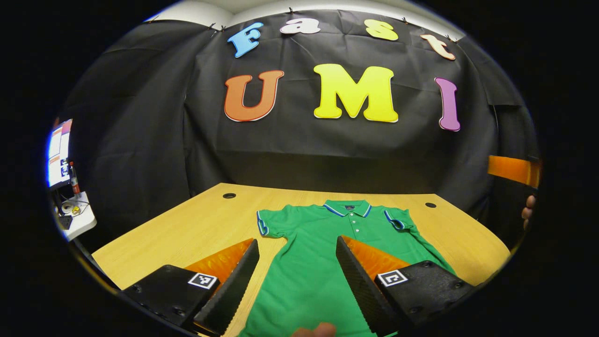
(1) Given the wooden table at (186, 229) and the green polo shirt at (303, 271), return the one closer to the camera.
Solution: green polo shirt
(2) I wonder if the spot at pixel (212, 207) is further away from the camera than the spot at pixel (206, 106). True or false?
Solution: False.
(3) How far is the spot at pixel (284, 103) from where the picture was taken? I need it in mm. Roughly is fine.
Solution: 584
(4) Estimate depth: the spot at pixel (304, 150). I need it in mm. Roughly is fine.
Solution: 605
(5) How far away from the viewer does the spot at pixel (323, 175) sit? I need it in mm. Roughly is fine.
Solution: 624
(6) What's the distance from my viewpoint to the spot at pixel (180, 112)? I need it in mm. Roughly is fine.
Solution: 582
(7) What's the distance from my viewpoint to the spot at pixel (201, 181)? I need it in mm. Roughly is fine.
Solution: 717
